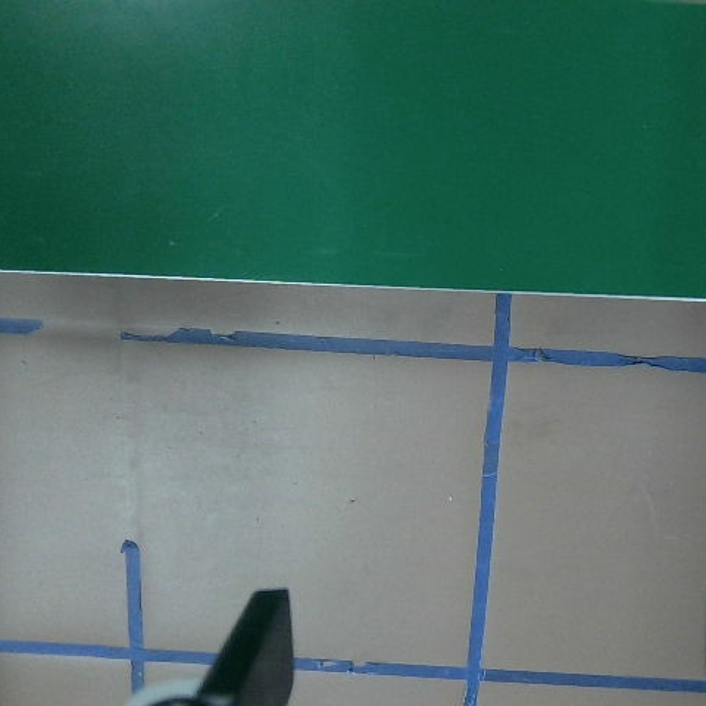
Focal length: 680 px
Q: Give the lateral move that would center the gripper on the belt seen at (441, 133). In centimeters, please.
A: left 1.4 centimeters
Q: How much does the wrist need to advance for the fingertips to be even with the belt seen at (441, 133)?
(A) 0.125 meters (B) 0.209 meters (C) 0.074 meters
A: B
